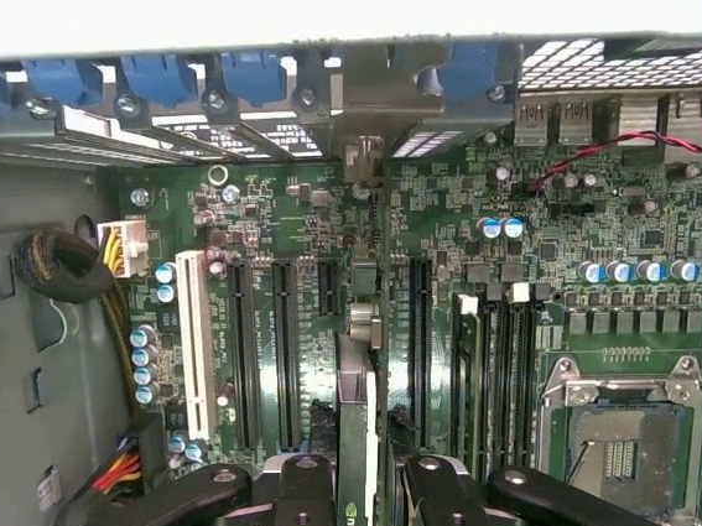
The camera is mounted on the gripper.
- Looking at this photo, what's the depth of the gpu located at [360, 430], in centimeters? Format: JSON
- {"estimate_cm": 12.9}
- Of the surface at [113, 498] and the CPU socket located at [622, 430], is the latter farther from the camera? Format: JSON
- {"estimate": true}
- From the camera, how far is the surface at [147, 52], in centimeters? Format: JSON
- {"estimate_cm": 6.7}
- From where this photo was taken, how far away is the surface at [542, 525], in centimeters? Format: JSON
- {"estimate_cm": 9.1}
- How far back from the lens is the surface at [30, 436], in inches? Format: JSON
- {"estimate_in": 6.6}
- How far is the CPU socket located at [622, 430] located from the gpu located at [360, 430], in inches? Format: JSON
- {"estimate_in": 6.4}
